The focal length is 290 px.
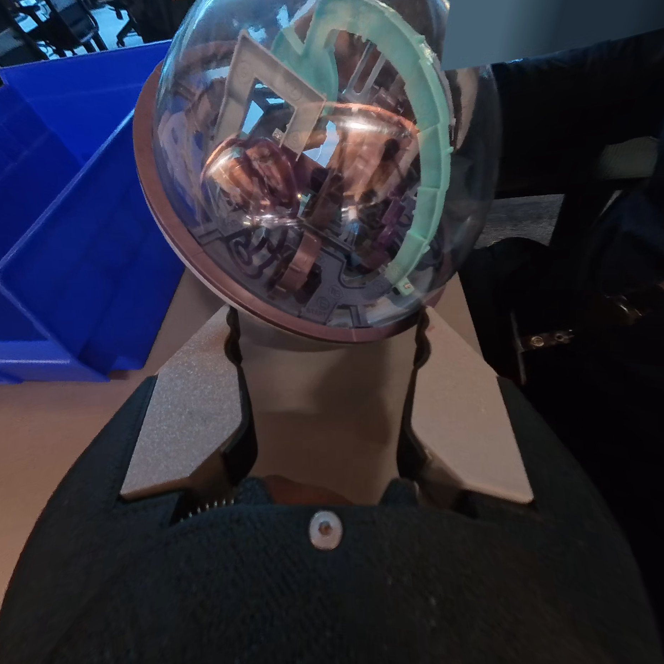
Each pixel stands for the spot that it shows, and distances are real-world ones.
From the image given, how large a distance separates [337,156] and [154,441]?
0.10m

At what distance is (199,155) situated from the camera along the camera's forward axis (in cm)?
9.2

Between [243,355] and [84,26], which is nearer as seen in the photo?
[243,355]

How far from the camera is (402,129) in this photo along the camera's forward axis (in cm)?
9.2

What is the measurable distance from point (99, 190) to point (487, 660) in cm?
22.7

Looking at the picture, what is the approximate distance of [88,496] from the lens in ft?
0.19

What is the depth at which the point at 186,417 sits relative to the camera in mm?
74

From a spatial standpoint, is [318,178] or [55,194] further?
[55,194]

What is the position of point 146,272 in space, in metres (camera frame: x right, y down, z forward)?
(-0.132, -0.042, 0.200)

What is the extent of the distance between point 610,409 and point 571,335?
63 millimetres

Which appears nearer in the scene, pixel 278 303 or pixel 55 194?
pixel 278 303

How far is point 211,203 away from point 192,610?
0.325ft

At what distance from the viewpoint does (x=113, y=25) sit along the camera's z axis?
3.25 metres

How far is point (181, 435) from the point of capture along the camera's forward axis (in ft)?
0.23

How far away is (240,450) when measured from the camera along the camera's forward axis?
0.230 ft

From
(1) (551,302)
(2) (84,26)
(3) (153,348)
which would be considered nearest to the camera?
(3) (153,348)

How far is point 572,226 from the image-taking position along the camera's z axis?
0.43 metres

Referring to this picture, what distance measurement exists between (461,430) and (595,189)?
0.46m

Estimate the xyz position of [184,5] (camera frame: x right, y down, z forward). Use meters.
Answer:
(-0.713, -1.567, 1.358)

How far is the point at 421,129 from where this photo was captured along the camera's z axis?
0.09 metres

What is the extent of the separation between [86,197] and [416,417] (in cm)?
19.4

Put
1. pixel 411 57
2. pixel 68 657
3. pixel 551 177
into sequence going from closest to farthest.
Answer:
1. pixel 68 657
2. pixel 411 57
3. pixel 551 177

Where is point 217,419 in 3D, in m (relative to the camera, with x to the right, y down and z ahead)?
(-0.030, 0.023, 0.074)
